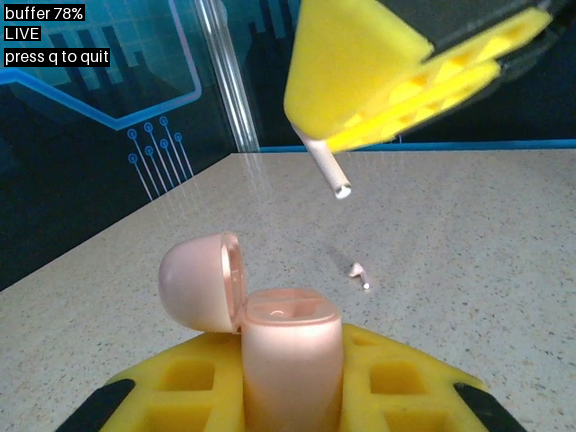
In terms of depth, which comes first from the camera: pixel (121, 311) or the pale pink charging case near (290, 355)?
pale pink charging case near (290, 355)
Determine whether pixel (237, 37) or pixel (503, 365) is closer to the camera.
pixel (503, 365)
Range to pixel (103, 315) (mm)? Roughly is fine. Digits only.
377
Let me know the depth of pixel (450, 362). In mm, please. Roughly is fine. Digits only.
239
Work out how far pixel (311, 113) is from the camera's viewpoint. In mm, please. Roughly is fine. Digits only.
93
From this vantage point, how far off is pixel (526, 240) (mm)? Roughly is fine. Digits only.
329
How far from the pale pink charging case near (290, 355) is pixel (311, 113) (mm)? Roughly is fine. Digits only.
61
